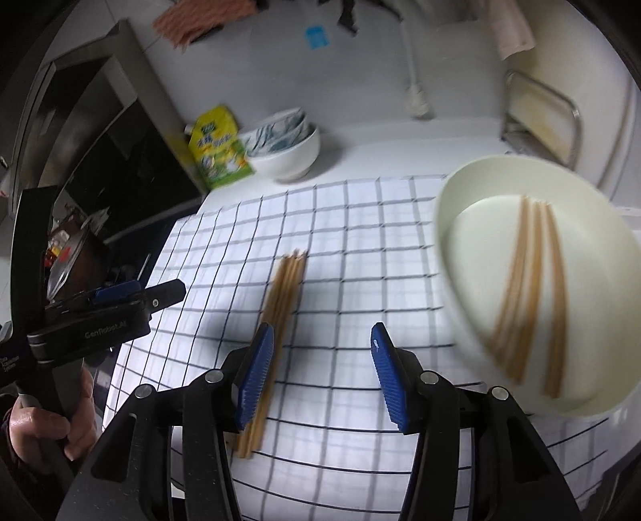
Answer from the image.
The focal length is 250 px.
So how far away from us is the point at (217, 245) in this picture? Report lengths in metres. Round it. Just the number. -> 0.38
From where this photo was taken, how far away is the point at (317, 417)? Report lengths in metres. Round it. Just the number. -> 0.20
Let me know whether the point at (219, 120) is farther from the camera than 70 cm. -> No.
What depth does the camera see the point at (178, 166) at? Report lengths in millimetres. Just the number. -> 431
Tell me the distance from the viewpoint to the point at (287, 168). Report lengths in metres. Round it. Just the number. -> 0.38
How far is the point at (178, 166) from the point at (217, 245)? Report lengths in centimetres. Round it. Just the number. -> 24
